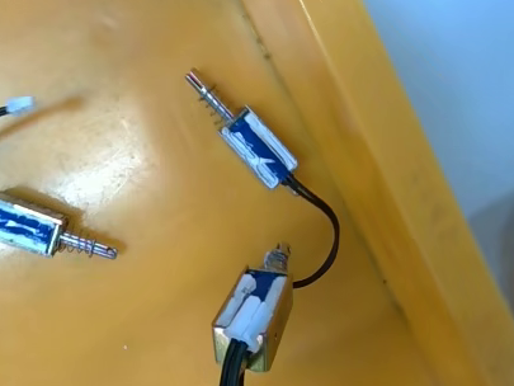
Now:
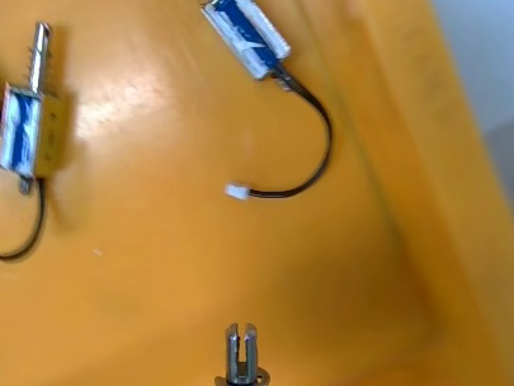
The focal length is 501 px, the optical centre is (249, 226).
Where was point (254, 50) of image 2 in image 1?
[267, 164]
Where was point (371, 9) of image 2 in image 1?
[382, 156]
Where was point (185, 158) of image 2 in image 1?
[204, 256]
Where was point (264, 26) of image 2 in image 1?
[274, 143]
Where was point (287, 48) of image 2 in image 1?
[295, 161]
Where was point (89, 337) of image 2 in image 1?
out of view
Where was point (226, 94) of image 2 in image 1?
[239, 198]
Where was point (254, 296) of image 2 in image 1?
[273, 375]
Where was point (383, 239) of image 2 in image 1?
[387, 315]
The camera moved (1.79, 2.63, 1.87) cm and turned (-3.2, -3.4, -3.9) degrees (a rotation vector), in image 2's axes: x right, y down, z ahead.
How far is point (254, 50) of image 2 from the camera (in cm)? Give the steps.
Same point in image 1: (267, 164)
Lens distortion: small
Corrected for the turn = (267, 164) rotated by (3.2, 3.4, 3.9) degrees = (302, 137)
Disparity in y = 137 - 50 = 87 px
Pixels from centre = 137 - 226 = -89 px
Depth = (focal length * move down - pixels from centre * move ahead) / disparity = (501 * 2.63 - (-89) * 1.87) / 87 = (1317.63 - (-166.43)) / 87 = 1484.06 / 87 = 17.1 cm
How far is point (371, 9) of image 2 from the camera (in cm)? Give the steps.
Same point in image 1: (382, 156)
Lens distortion: small
Corrected for the turn = (382, 156) rotated by (3.2, 3.4, 3.9) degrees = (421, 136)
Disparity in y = 136 - 9 = 127 px
Pixels from centre = 136 - 226 = -90 px
Depth = (focal length * move down - pixels from centre * move ahead) / disparity = (501 * 2.63 - (-90) * 1.87) / 127 = (1317.63 - (-168.3)) / 127 = 1485.93 / 127 = 11.7 cm
